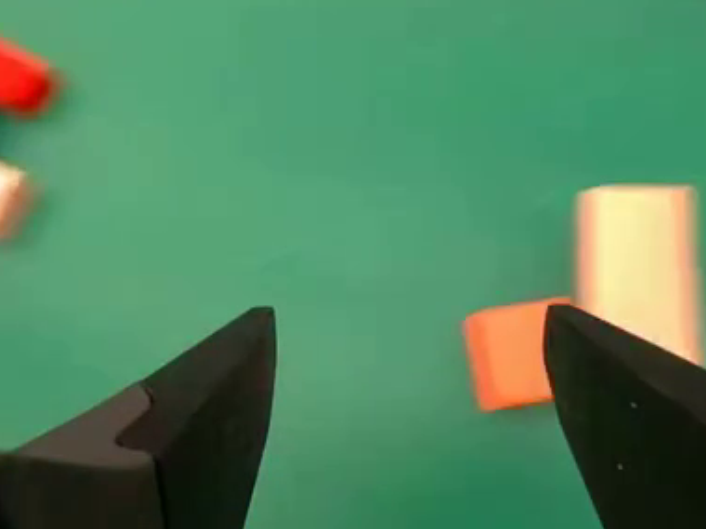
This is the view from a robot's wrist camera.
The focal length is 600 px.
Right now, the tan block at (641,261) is 11.0 centimeters from the gripper tips.
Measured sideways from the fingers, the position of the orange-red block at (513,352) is 4.2 centimeters right.
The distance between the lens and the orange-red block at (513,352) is 19.1 centimeters.
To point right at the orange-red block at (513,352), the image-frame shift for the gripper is down.
